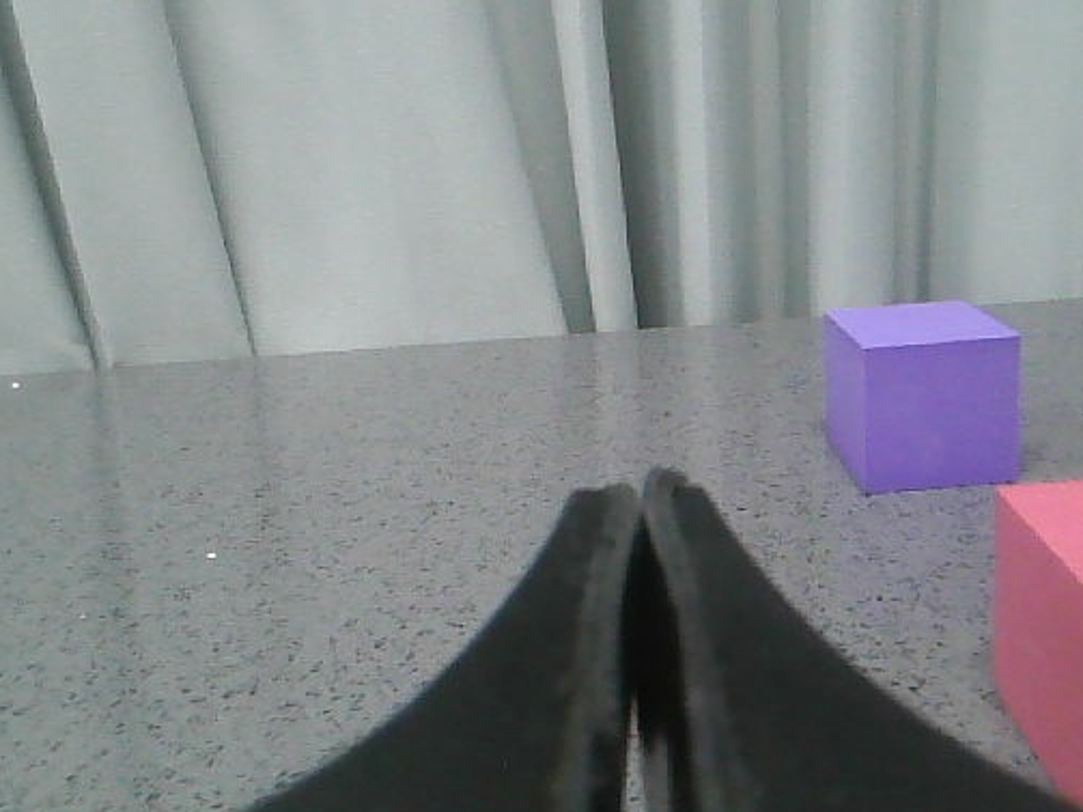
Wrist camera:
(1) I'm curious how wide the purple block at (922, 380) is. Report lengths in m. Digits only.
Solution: 0.078
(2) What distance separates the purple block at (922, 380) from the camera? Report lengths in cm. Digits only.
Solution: 40.3
